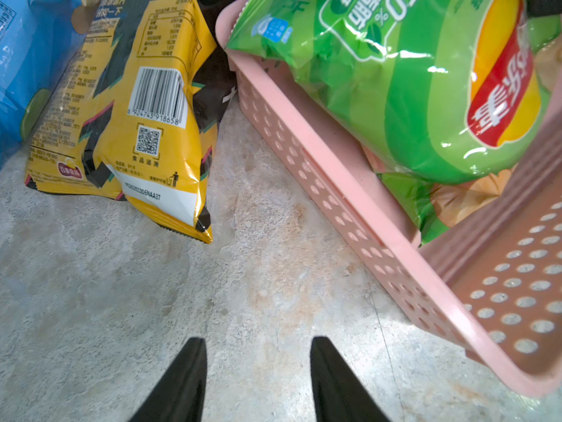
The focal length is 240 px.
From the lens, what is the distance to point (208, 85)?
6.54 inches

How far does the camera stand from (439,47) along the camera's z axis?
0.456 feet

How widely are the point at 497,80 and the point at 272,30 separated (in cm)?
13.2

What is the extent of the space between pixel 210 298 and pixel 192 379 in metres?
0.117

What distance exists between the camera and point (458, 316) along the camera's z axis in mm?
124

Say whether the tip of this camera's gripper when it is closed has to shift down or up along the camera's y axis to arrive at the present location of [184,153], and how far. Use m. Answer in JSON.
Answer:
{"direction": "up", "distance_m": 0.082}

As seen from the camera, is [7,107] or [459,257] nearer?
[7,107]

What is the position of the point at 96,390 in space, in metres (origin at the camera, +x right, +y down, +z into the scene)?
(-0.139, 0.126, 0.162)

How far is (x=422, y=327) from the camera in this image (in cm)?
19.3

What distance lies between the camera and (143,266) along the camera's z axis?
0.183 m

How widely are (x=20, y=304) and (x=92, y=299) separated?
5.6 centimetres

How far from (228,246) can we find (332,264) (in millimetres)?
89

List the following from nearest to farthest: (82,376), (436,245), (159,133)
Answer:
1. (159,133)
2. (82,376)
3. (436,245)

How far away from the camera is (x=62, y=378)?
0.160 m

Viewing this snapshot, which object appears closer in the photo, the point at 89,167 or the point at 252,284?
the point at 89,167

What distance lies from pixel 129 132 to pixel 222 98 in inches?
3.35

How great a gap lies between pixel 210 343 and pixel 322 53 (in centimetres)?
19.9

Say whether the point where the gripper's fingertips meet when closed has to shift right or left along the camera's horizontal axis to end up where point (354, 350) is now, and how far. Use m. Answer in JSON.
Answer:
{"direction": "right", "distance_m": 0.067}

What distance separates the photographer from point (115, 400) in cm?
16.3

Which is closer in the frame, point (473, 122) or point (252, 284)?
point (473, 122)

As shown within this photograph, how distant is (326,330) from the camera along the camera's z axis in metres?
0.193

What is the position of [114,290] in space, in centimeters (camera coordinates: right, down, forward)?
(-13.4, 6.0, 17.7)

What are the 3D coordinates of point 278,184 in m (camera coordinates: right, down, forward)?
(-0.004, -0.022, 0.212)

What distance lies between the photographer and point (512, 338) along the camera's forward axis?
0.151m

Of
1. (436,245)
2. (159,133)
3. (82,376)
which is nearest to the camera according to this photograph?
(159,133)

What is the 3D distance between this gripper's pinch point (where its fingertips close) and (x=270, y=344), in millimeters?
103

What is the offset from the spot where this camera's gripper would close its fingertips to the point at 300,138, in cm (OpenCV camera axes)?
(2.0, -8.9, 3.9)
